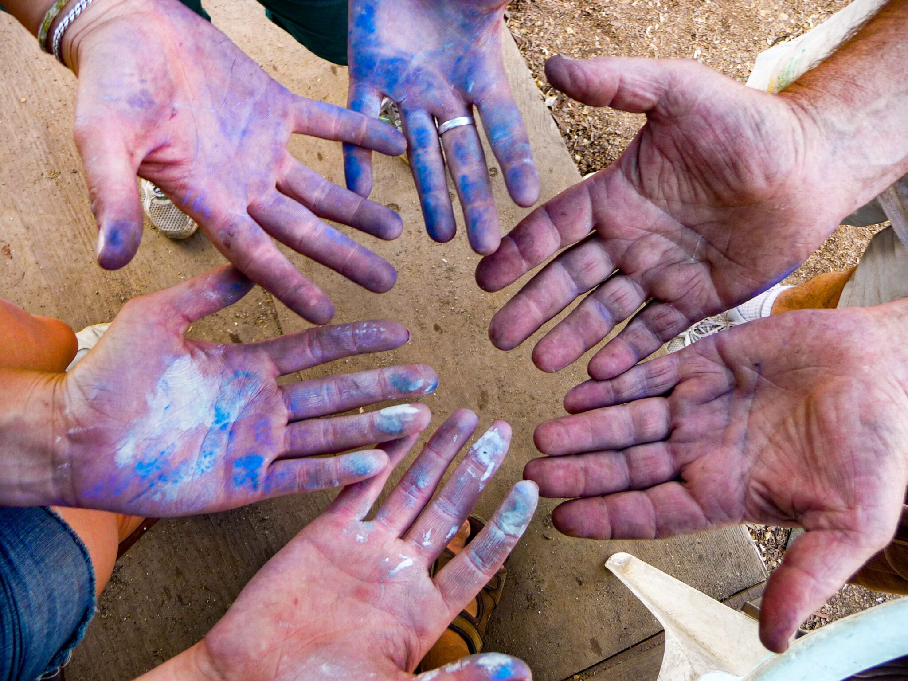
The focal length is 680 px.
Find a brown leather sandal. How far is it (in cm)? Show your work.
Position in the image: (482, 599)
Endpoints: (473, 516), (477, 652)
Size in pixels = sqrt((477 - 473)^2 + (652 - 516)^2) = 136 px
Real size: about 13.0 cm
Distance = focal length * real size / size in pixels = 680 * 13.0 / 136 = 65.0 cm
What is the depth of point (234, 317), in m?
0.720
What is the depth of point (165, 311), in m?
0.489
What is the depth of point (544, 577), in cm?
68.4
